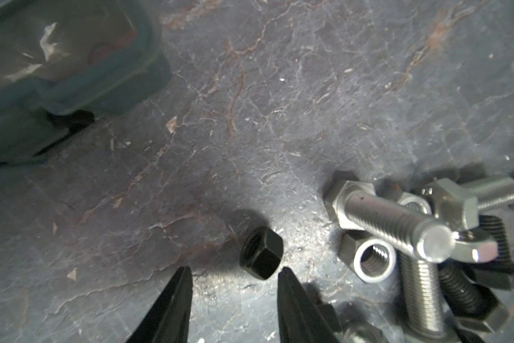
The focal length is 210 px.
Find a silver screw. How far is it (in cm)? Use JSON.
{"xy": [385, 216], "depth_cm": 8.5}
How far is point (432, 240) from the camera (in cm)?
7.0
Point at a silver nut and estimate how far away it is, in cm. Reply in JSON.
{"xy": [374, 260], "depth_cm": 11.8}
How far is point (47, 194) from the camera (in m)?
0.10
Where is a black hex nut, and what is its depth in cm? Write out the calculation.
Position in the image: (260, 256)
Edges: (245, 241), (279, 263)
Apparent size = √((279 - 245)² + (263 - 241)²) = 40 px
Actual size ≈ 2.0 cm
Depth = focal length × actual size / apparent size = 210 × 2.0 / 40 = 10.5 cm
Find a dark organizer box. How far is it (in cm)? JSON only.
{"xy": [39, 58], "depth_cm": 9.8}
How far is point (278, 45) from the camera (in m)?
0.11
